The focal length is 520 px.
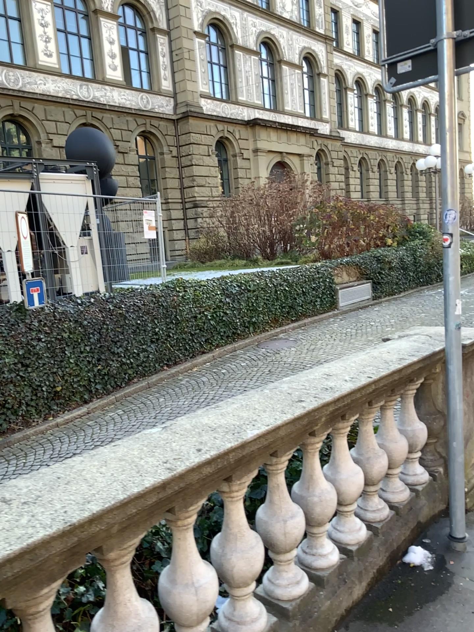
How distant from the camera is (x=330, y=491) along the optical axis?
231cm

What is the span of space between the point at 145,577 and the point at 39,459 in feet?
2.19

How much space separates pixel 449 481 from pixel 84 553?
211cm

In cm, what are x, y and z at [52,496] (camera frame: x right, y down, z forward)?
(-44, 45, 124)

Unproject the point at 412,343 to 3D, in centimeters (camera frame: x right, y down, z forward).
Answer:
(96, 19, 285)

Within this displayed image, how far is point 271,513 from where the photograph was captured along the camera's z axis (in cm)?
202

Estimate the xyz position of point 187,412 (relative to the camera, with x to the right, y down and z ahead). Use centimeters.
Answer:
(-17, 36, 180)

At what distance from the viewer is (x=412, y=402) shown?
3.10 metres

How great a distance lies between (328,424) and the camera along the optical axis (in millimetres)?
2238

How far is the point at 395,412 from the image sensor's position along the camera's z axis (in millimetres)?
2861

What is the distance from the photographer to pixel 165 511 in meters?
1.59

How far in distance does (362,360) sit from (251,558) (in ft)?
3.43

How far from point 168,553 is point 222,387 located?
0.68 meters

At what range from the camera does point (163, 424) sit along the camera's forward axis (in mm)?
1688

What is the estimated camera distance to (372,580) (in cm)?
250

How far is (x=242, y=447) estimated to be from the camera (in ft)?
5.39

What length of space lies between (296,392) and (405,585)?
124cm

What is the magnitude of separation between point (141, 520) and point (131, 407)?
1.66ft
